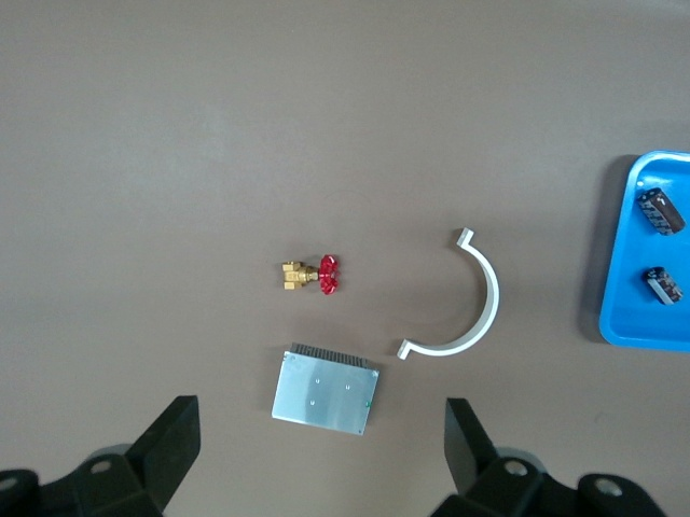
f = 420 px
Query: Are my finger tips less than 70 cm off from the grey metal box at (323, 391)? Reply YES or NO.
Result: YES
